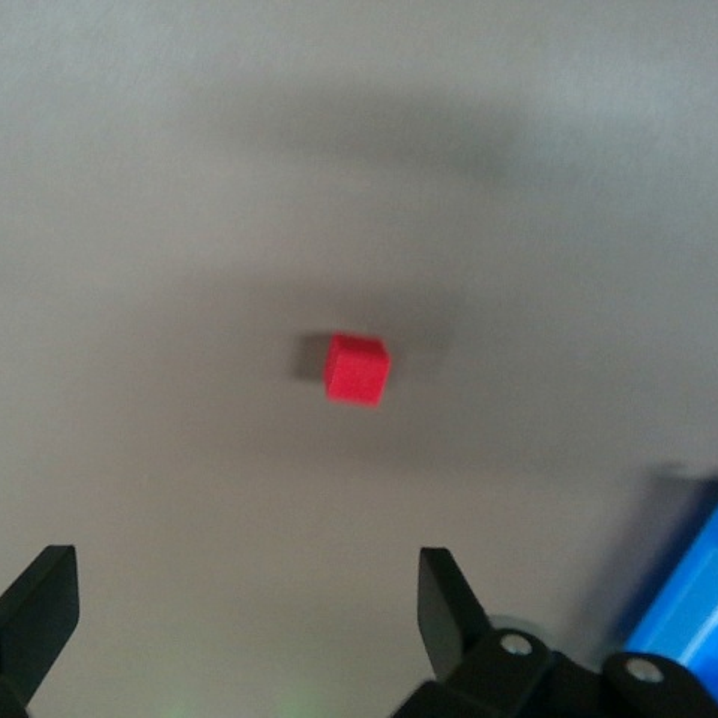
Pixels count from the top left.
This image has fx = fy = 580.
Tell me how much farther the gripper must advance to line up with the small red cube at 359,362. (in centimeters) 20.9 centimeters along the approach axis.
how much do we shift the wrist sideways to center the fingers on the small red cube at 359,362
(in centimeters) About 5.7 centimeters right, I think.
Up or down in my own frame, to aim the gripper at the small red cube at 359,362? The gripper should go up.
